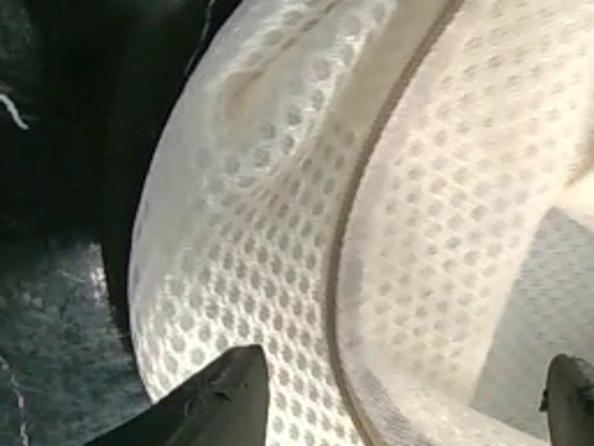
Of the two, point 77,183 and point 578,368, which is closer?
point 578,368

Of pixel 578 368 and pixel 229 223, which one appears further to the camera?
pixel 229 223

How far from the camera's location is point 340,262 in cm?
15.5

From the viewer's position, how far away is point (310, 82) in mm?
147

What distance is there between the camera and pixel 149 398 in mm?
189

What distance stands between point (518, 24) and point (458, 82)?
0.049 feet

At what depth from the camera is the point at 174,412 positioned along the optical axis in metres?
0.115

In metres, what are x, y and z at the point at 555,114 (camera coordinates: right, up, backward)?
(0.048, 0.020, -0.164)

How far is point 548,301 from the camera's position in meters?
0.208

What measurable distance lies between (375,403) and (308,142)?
50mm

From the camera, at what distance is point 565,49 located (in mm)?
160

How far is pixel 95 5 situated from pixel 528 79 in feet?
0.246

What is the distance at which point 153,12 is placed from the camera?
6.26 inches

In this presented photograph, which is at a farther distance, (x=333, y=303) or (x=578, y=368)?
(x=333, y=303)

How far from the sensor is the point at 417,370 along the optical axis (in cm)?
17.4

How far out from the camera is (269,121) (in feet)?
0.483

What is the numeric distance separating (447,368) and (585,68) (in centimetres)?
6.4

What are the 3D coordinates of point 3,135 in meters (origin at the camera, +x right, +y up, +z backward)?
(-0.048, 0.014, -0.157)

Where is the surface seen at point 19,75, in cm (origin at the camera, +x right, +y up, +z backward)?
(-4.4, 2.4, -15.5)

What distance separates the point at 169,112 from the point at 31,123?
0.077 feet

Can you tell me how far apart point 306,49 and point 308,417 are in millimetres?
68
